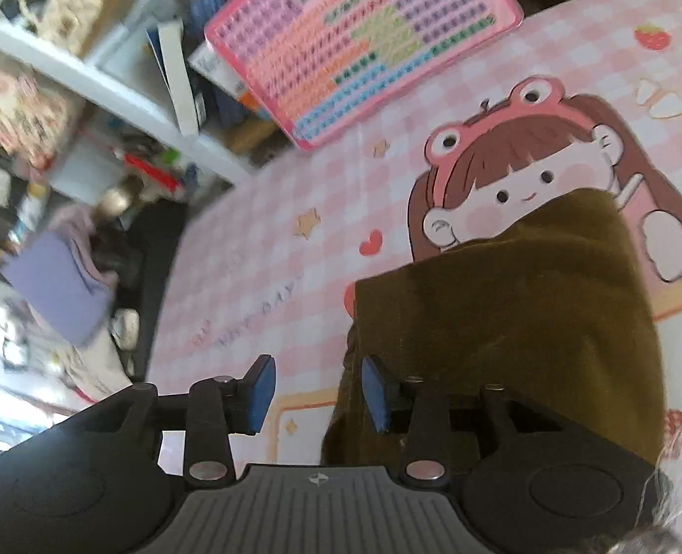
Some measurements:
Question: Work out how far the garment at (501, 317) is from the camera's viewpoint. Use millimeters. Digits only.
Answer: 152

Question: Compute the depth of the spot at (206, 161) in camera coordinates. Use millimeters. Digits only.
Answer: 522

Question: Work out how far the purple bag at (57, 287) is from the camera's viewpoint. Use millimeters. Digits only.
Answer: 525

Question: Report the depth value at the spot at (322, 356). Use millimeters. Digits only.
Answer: 301

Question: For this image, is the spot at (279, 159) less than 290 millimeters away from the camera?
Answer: No

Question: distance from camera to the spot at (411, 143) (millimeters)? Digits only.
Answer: 332

